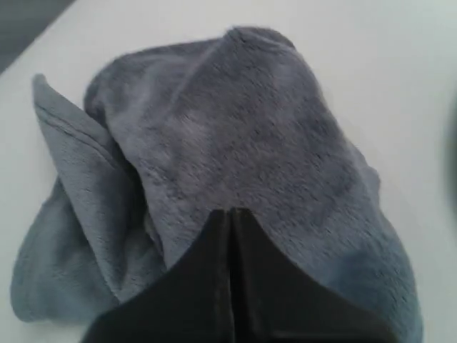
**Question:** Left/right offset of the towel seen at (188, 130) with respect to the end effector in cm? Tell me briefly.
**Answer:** Looks like 2.2 centimeters to the left.

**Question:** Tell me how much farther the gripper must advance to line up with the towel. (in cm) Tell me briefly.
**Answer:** 7.6 centimeters.

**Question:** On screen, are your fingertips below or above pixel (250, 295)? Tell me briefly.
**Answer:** In the picture, the fingertips are above pixel (250, 295).

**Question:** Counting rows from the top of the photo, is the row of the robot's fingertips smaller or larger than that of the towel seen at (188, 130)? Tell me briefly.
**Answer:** The row number is larger for the robot's fingertips.

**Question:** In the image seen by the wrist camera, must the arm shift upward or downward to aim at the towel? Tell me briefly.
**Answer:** Up, in the image.

